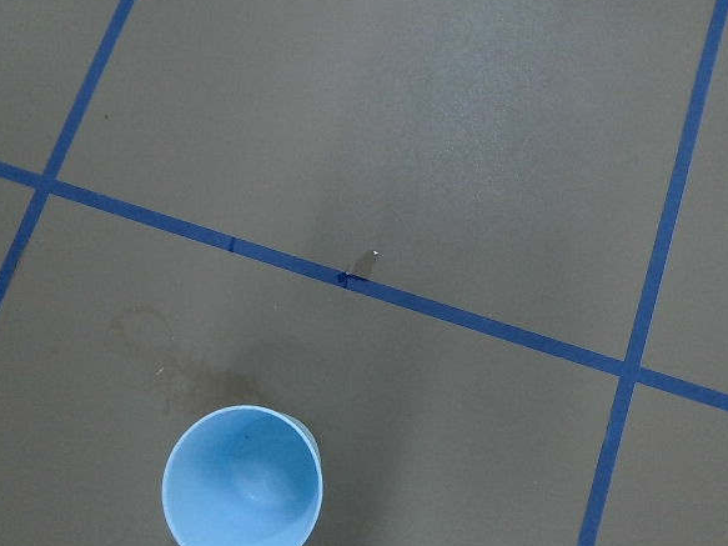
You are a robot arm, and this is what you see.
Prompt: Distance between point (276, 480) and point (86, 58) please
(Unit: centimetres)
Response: 31.3

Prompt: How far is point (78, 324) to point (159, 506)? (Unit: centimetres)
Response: 12.6

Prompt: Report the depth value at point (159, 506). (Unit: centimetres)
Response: 35.7

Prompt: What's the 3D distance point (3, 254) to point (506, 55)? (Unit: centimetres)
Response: 36.2

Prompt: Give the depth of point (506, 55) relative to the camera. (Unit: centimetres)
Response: 39.3

